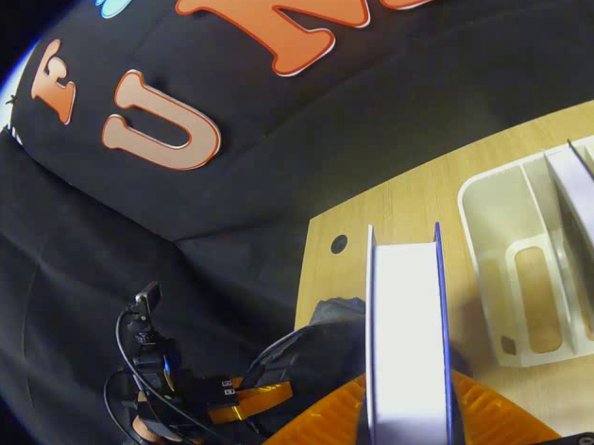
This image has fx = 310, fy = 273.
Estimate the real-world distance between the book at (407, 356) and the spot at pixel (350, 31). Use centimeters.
46.3

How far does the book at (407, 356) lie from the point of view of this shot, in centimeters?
10.5

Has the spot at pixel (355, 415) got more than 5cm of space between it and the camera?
yes

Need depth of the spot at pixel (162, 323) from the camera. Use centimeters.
87.2

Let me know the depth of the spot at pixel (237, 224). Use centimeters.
92.4

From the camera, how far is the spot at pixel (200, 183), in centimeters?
74.3

